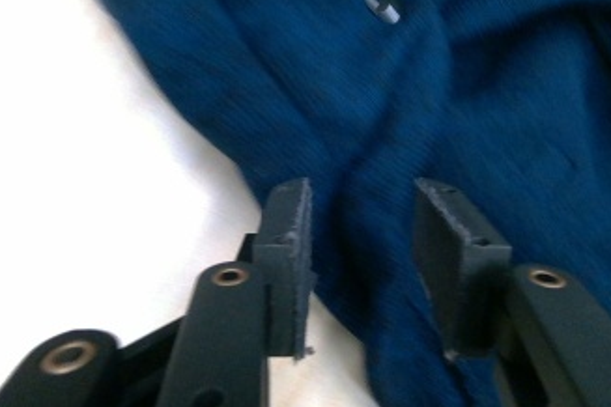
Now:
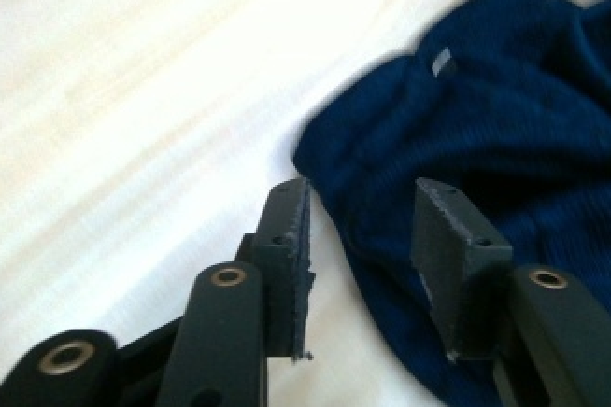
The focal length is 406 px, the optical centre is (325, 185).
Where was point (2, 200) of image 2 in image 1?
out of view
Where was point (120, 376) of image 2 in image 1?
on the gripper
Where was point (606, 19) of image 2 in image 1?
out of view
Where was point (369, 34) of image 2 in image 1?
out of view
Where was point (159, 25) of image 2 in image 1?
out of view
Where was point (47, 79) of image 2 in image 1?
out of view
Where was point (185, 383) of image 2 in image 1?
on the gripper
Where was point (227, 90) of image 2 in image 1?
out of view
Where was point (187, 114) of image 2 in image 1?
out of view
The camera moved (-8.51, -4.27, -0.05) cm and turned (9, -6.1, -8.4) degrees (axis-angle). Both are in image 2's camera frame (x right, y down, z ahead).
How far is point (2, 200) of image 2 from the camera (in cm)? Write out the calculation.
Match in image 1: out of view, so can't triangulate
Estimated depth ≈ 16.7 cm
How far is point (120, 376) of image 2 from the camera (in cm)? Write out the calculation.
Match in image 1: it moves with the camera, so can't triangulate
Estimated depth ≈ 6.0 cm
